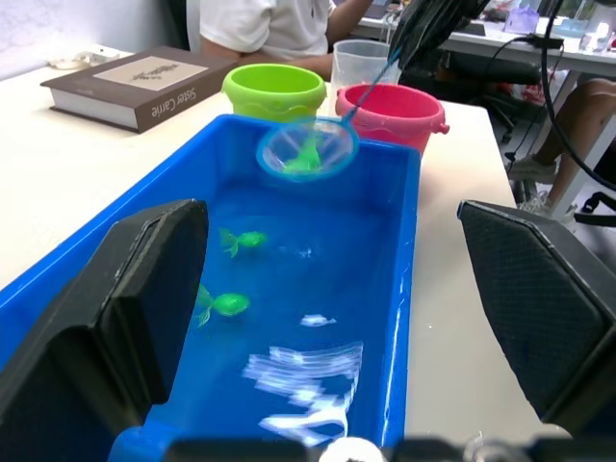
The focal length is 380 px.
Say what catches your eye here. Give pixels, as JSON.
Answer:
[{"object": "clear cup", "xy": [365, 62]}]

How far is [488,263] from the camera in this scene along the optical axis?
0.086 metres

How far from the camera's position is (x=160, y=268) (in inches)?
2.54

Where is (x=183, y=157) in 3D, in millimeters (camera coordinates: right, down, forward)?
(-93, -55, 287)

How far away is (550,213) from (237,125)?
135.5 cm

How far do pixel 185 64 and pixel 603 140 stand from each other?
3.951 ft

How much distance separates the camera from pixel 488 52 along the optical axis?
1.070 metres

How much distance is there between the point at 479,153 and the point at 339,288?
348 mm

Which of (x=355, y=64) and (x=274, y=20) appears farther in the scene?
(x=274, y=20)

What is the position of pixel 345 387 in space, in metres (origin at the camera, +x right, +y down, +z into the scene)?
(0.023, 0.090, 0.214)

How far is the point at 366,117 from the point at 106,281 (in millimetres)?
322

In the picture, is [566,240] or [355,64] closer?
[566,240]

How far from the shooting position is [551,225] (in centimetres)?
7.2

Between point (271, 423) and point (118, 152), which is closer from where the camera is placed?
point (271, 423)

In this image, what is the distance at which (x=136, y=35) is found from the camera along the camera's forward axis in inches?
33.40

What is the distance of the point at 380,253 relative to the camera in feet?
1.012

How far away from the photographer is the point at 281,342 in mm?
236

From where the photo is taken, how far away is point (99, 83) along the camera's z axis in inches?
20.97
